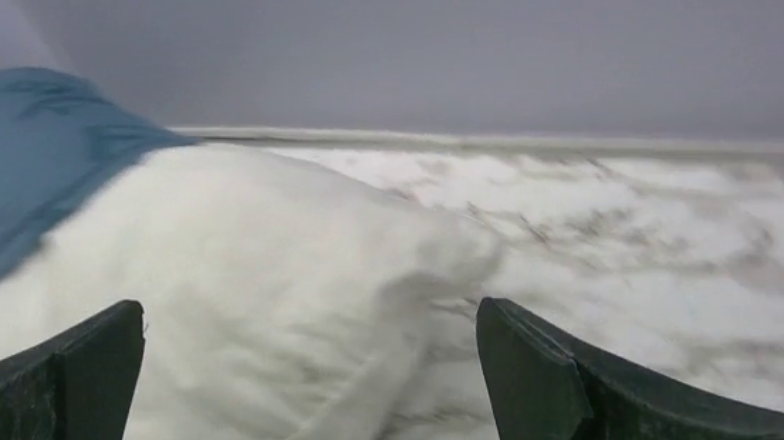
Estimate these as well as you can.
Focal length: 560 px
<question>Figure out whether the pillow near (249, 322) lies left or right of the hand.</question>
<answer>left</answer>
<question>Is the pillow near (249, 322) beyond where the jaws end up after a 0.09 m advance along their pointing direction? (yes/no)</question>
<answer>no</answer>
